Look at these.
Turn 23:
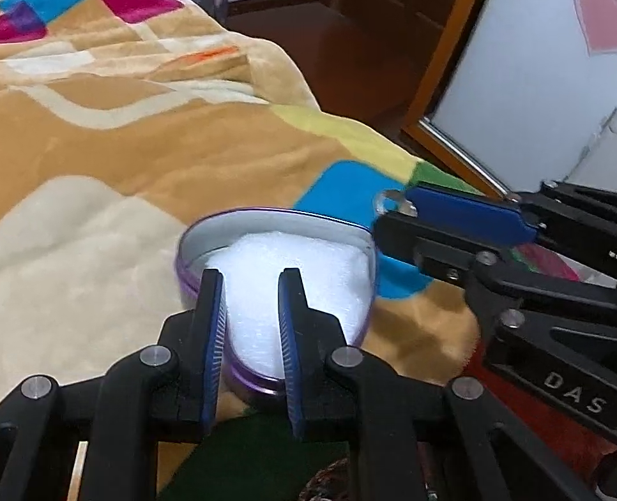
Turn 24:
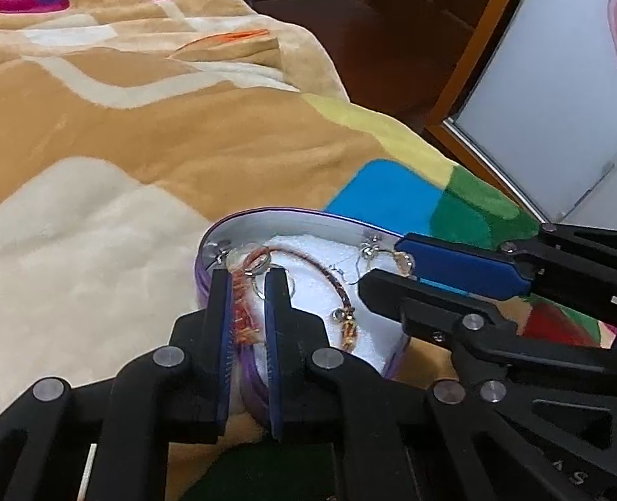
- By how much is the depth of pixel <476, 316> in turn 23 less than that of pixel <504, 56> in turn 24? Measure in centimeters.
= 81.9
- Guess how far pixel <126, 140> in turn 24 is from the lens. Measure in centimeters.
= 20.6
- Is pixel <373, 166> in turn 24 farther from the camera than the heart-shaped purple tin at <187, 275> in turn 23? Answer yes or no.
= Yes.
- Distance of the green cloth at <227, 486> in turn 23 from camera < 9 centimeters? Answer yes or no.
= No.
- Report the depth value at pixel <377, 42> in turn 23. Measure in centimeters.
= 174.5
